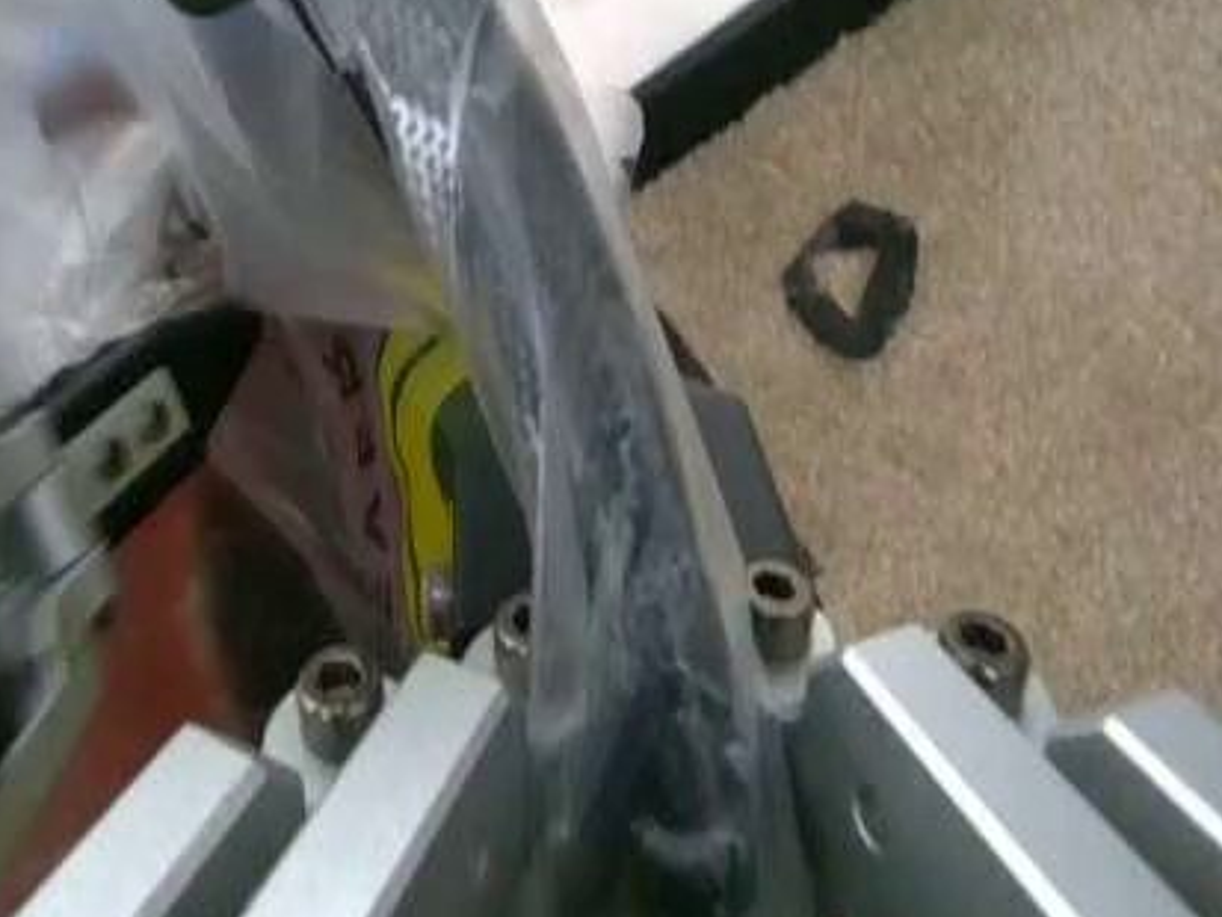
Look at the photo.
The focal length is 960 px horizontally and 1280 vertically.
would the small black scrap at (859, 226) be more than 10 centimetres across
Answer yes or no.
No
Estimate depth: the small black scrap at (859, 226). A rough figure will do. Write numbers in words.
Forty-nine centimetres
